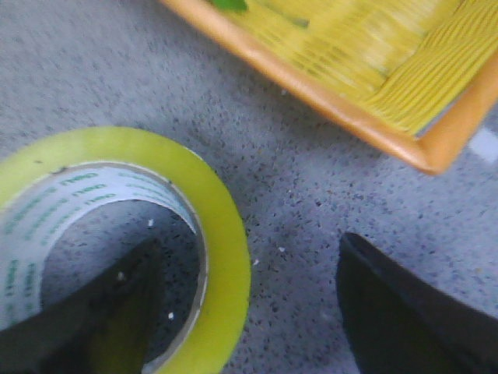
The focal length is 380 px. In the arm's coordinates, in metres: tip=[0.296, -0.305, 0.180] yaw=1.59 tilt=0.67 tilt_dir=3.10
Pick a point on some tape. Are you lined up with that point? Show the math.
Tape: pixel (71, 173)
Going straight down, the gripper lands at: (245, 281)
Offset right in the image ≈ -0.064 m
Offset up in the image ≈ 0.037 m
Image right, in the arm's axes = (cos(yaw), sin(yaw)) = (cos(1.59), sin(1.59)) = (-0.019, 1.000)
Image up, in the arm's axes = (-sin(yaw), cos(yaw)) = (-1.000, -0.019)
Move = offset right × image right + offset up × image up = -0.064 × (-0.019, 1.000) + 0.037 × (-1.000, -0.019) = (-0.036, -0.065) m
Target = tip + move = (0.296, -0.305) + (-0.036, -0.065) = (0.260, -0.370) m
Length of the move = √((-0.036)² + (-0.065)²) = 0.074 m
Lined up (within 0.02 m)? 0.074 ≥ 0.02, so no
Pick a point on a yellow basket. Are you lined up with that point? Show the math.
Yellow basket: pixel (381, 66)
Going straight down, the gripper lands at: (245, 281)
Offset right in the image ≈ 0.073 m
Offset up in the image ≈ 0.114 m
Image right, in the arm's axes = (cos(yaw), sin(yaw)) = (cos(1.59), sin(1.59)) = (-0.019, 1.000)
Image up, in the arm's axes = (-sin(yaw), cos(yaw)) = (-1.000, -0.019)
Move = offset right × image right + offset up × image up = 0.073 × (-0.019, 1.000) + 0.114 × (-1.000, -0.019) = (-0.115, 0.071) m
Target = tip + move = (0.296, -0.305) + (-0.115, 0.071) = (0.181, -0.234) m
Length of the move = √((-0.115)² + 0.071²) = 0.135 m
Lined up (within 0.02 m)? 0.135 ≥ 0.02, so no
